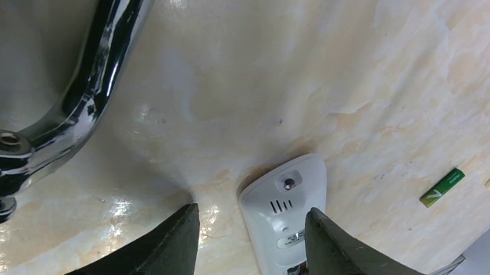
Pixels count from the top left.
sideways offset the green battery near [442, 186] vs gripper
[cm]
Right by 17.4 centimetres
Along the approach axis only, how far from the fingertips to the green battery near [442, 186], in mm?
104 millimetres
